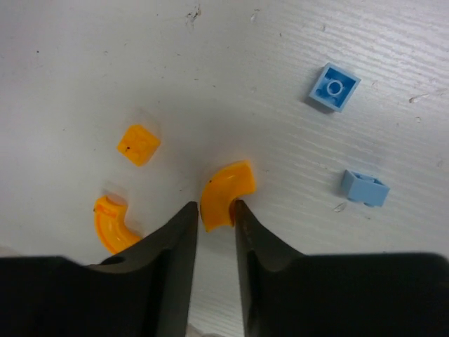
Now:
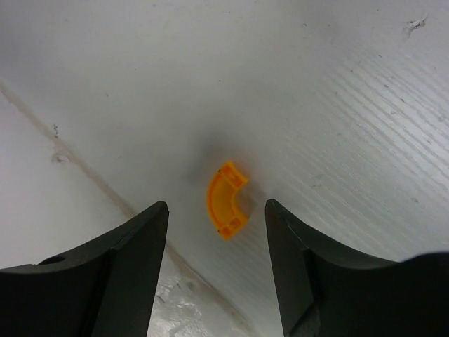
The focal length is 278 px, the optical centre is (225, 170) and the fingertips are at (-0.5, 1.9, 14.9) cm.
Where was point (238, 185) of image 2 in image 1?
[115, 216]
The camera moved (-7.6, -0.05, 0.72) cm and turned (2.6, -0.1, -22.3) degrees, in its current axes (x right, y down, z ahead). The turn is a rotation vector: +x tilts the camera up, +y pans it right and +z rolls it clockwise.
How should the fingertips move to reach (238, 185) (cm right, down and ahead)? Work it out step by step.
In image 1: (115, 216)
Lens distortion: small
With the camera's turn undone = (115, 216) rotated by (-2.6, 0.1, 22.3) degrees = (103, 183)
Shift in x = 103 - 238 = -135 px
Pixels from centre = 103 - 225 = -122 px
Depth = (focal length × move right - pixels from centre × move ahead) / shift = (278 × (-7.6) - (-122) × 0.72) / (-135) = (-2112.8 - (-87.84)) / (-135) = -2024.96 / (-135) = 15.0 cm
Right of the camera = (x - centre x) × depth / focal length = (238 - 225) × 15.0 / 278 = 0.7 cm
Down from the camera = (y - centre y) × depth / focal length = (185 - 170) × 15.0 / 278 = 0.8 cm
From the fingertips = (right, down, depth) - fingertips = (0.7, 0.8, 15.0) - (-0.5, 1.9, 14.9) = (1.2, -1.1, 0.1) cm
Between the fingers? maybe
